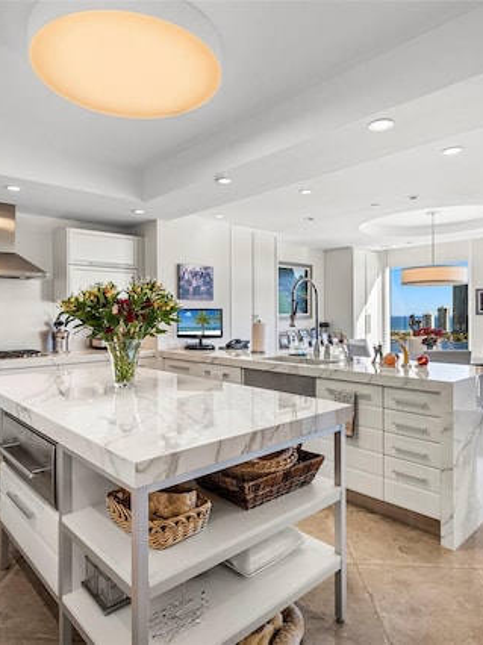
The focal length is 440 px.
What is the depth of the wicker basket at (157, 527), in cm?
140.3
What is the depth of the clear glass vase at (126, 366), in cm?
220.5
